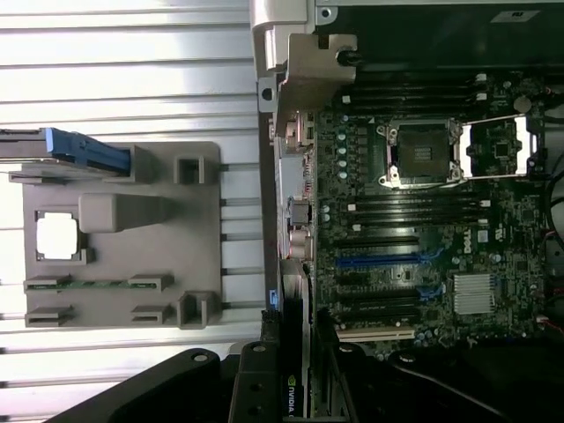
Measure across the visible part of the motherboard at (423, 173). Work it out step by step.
Actual size ≈ 30.1 cm
Endpoints: (422, 75), (426, 345)
Size in pixels = √((426 - 422)² + (345 - 75)²) = 270 px
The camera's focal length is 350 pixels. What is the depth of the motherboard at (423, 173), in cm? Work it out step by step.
Depth = focal length × actual size / size in pixels = 350 × 30.1 / 270 = 39.0 cm
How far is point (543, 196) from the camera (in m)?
0.392
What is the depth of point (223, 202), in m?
0.401
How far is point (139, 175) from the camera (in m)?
0.363
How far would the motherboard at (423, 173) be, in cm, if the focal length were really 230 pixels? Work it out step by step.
Depth = focal length × actual size / size in pixels = 230 × 30.1 / 270 = 25.6 cm
